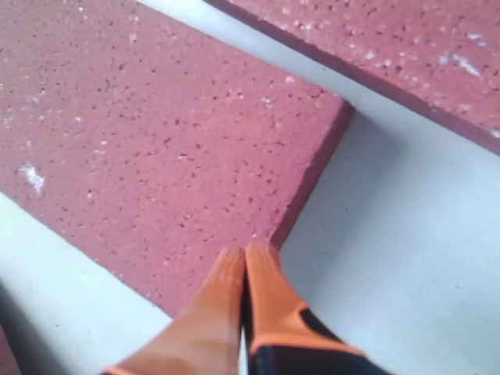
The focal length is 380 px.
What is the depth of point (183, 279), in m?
0.165
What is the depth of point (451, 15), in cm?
12.6
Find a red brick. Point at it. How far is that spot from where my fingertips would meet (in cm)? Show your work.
Where the fingertips would meet: pixel (247, 273), depth ≈ 12.0 cm
Red brick: pixel (166, 148), depth ≈ 16.4 cm
Forward = object depth − fingertip depth = 16.4 − 12.0 = 4.4 cm
Right of the fingertips ≈ -3.5 cm
Down from the fingertips ≈ -4.2 cm
Straight-line distance = √(forward² + right² + down²) = √(4.4² + (-3.5)² + (-4.2)²) = 7.0 cm
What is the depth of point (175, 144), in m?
0.162
